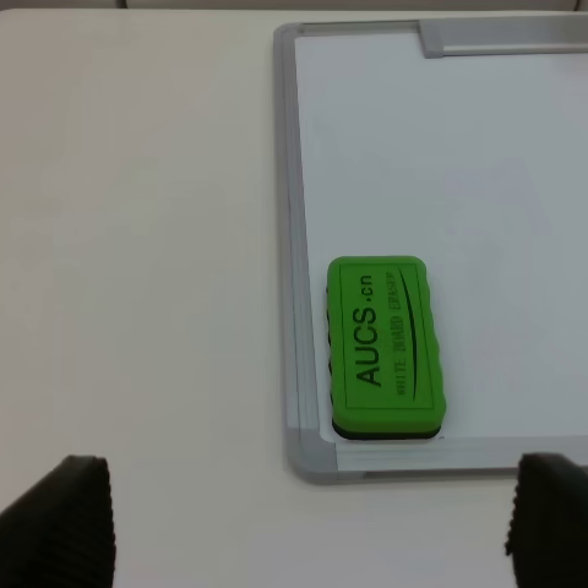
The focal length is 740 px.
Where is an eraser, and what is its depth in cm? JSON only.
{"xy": [385, 347], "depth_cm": 36.5}
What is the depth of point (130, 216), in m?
0.447
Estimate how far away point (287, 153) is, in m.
0.481
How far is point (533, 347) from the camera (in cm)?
39.9
